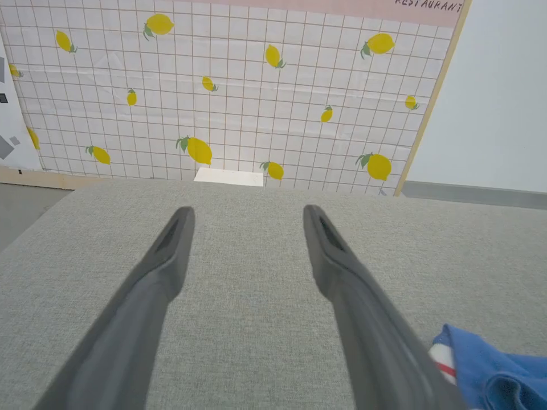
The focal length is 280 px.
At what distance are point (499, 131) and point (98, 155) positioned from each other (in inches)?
52.33

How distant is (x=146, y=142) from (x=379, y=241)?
0.731 meters

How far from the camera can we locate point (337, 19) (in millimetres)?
668

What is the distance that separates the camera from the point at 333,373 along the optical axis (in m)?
0.196

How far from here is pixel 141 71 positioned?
700 mm

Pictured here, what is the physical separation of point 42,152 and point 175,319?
93.0 centimetres

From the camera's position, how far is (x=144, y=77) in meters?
0.708

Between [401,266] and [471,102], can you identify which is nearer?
[401,266]

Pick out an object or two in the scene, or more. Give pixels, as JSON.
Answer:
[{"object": "garment", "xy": [518, 370]}]

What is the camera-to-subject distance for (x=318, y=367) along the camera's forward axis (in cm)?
19.7

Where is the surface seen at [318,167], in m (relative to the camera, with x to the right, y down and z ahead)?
(0.134, -0.117, 0.875)

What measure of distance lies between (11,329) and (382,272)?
0.315 metres

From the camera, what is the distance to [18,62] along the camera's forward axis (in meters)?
0.659

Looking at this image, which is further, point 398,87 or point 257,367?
point 398,87

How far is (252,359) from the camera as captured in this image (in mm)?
195

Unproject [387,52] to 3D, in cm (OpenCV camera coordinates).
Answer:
(28.0, -37.8, 71.6)

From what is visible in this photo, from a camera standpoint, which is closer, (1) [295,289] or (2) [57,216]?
(1) [295,289]

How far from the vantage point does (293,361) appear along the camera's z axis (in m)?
0.198
